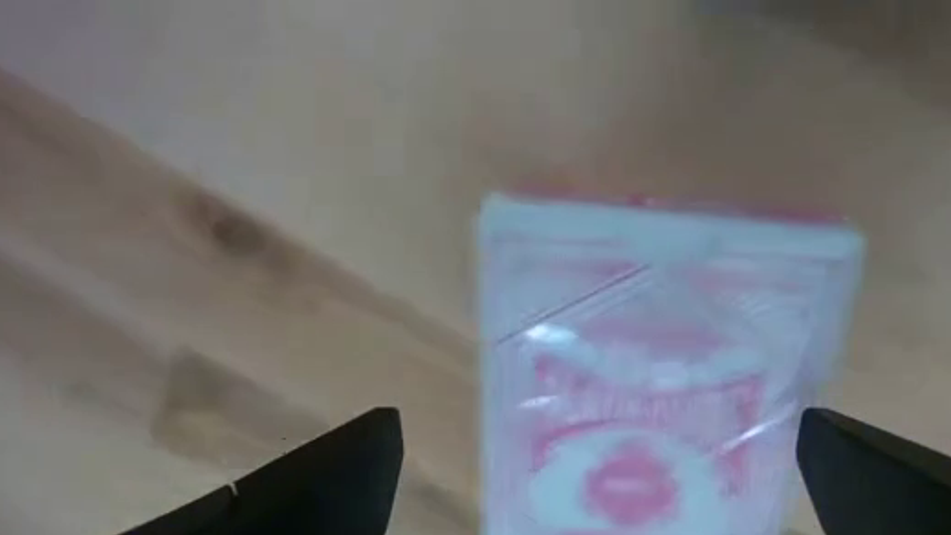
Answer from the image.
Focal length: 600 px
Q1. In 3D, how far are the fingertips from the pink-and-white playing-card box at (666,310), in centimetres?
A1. 2.6 cm

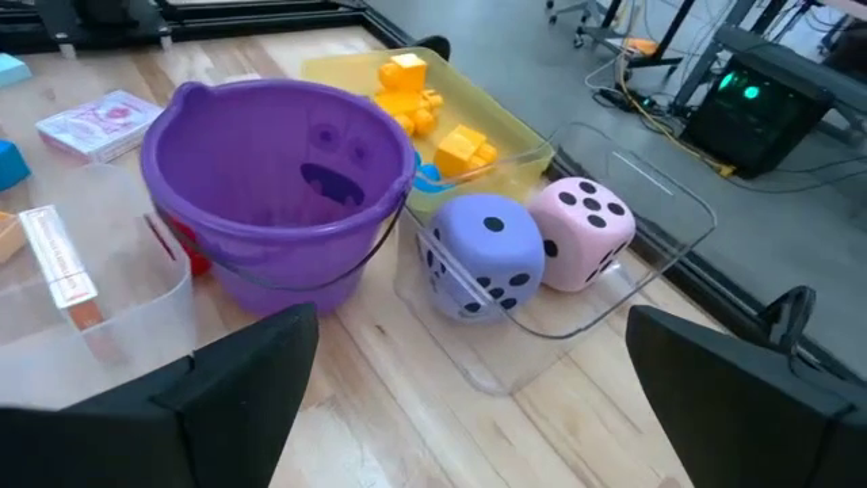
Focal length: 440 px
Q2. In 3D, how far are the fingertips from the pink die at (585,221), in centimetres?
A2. 29.6 cm

